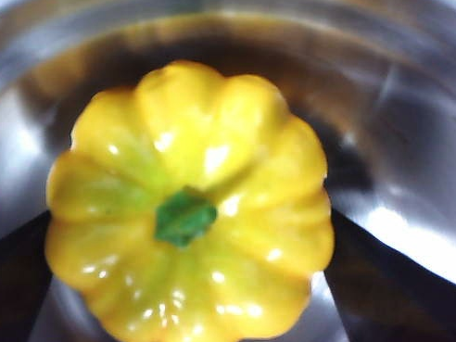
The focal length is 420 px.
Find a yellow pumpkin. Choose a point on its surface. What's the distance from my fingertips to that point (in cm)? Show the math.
Where the fingertips would meet: pixel (190, 221), depth ≈ 12.3 cm
Yellow pumpkin: pixel (190, 206), depth ≈ 9.7 cm
Ahead = object depth - fingertip depth = 9.7 - 12.3 = -2.6 cm
Right of the fingertips ≈ 0.0 cm
Down from the fingertips ≈ -1.0 cm
Straight-line distance = √(ahead² + right² + down²) = √((-2.6)² + 0.0² + (-1.0)²) = 2.8 cm
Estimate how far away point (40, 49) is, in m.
0.110
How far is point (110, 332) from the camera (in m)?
0.097
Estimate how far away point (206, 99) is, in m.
0.101
